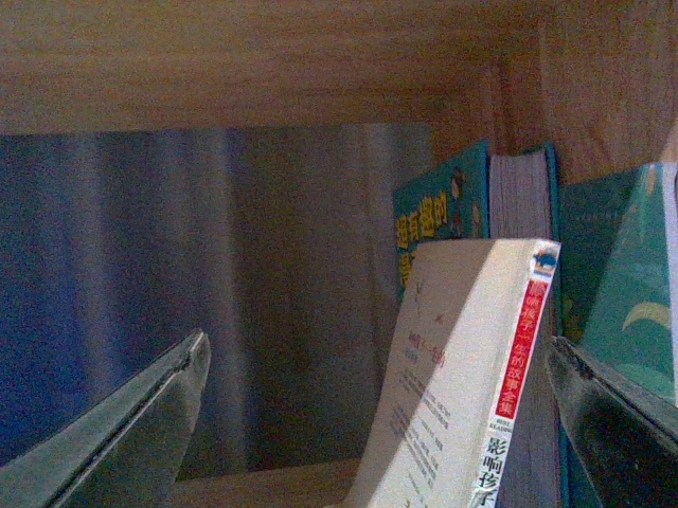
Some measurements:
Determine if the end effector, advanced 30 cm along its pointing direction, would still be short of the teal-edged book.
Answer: nope
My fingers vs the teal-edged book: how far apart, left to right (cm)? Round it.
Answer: 10 to the right
